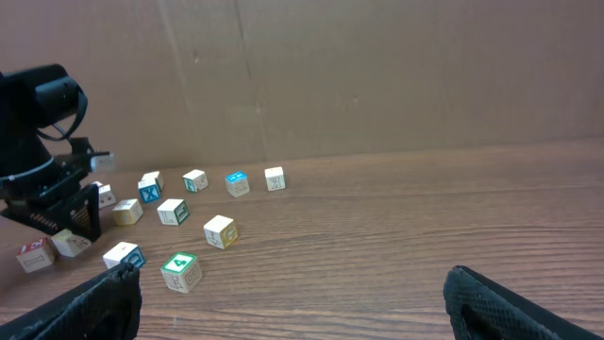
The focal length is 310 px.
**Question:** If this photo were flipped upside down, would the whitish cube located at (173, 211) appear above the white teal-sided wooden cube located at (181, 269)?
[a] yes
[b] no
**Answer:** [b] no

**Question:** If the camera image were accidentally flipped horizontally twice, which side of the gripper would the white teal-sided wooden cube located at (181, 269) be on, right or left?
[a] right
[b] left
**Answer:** [b] left

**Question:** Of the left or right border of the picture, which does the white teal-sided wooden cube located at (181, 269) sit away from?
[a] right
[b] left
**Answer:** [a] right

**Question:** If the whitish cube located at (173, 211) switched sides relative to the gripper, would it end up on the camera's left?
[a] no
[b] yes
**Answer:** [a] no

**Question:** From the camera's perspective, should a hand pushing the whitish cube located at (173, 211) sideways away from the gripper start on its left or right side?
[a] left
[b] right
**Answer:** [b] right

